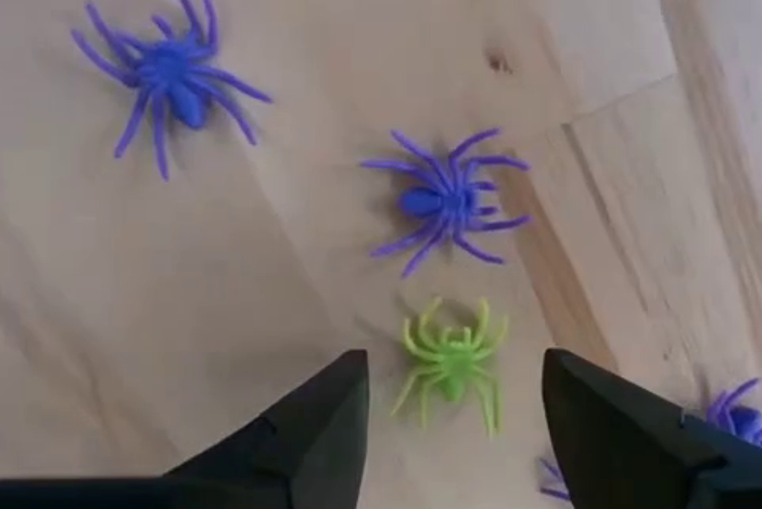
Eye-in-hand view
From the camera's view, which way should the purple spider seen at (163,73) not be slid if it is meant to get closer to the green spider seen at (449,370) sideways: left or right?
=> Left.
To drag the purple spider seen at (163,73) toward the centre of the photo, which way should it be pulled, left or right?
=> Right.
